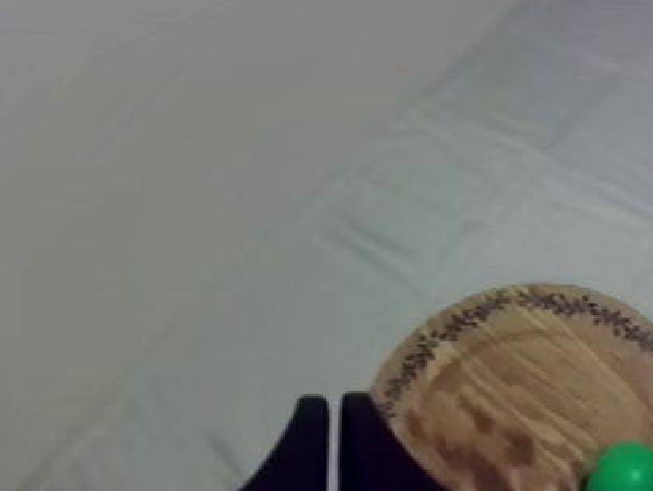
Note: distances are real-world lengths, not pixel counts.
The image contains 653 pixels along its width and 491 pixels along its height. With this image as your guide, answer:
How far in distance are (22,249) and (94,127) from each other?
0.457ft

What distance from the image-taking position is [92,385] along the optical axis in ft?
2.057

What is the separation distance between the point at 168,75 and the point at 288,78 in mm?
150

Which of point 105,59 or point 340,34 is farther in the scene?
point 340,34

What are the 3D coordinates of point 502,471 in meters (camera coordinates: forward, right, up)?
(0.505, 0.157, -0.200)

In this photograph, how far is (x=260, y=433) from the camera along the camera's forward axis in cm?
60.8

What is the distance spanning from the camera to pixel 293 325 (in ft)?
2.229

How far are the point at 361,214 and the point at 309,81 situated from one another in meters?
0.173

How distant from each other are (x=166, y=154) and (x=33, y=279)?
0.620 feet

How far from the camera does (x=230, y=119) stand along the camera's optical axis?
2.156 feet

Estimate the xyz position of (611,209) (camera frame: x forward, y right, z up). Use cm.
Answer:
(63.7, 32.1, 4.2)

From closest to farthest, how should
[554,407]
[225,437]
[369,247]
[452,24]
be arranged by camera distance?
[554,407] → [225,437] → [369,247] → [452,24]

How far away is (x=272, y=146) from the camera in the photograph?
0.701 metres

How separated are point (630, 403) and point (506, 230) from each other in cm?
24.6

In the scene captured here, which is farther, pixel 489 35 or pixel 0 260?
pixel 489 35

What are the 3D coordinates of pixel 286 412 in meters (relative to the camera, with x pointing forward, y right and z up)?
(0.613, -0.040, -0.171)

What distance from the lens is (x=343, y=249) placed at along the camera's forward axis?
725 mm

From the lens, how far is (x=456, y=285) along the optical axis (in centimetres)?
64.7

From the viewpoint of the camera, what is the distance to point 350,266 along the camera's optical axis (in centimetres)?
70.5

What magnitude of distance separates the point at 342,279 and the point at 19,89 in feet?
1.323

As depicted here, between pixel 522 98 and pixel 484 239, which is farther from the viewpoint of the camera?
pixel 522 98

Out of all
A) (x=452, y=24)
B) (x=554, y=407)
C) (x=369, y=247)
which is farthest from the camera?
(x=452, y=24)

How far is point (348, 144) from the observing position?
0.757 meters
